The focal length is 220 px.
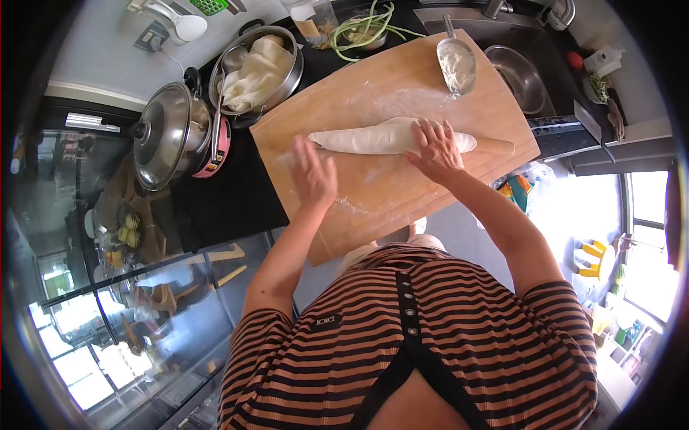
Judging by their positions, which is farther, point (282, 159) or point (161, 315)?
point (161, 315)

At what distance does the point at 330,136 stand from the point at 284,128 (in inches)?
5.18

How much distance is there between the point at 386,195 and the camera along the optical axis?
46.7 cm

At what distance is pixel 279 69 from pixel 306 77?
0.099 metres

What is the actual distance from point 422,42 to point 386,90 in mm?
175

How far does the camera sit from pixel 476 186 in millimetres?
319

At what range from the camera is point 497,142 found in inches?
15.14

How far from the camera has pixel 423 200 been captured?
0.456 m

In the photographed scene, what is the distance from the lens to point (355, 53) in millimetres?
444

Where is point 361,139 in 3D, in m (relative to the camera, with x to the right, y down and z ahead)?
(0.032, -0.154, 0.424)

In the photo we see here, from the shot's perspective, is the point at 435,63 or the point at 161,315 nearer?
the point at 435,63

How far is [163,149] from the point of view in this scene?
0.357 m

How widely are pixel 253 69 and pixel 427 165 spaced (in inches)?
19.61

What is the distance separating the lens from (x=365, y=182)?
47.1 cm

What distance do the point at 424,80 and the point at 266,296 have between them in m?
0.545

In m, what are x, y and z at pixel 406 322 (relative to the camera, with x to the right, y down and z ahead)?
(0.061, 0.107, 0.198)

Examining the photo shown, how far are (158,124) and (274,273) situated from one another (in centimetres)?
41.3

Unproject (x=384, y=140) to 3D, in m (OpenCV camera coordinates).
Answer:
(0.079, -0.150, 0.416)

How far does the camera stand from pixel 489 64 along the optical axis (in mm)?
371

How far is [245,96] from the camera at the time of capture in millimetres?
447
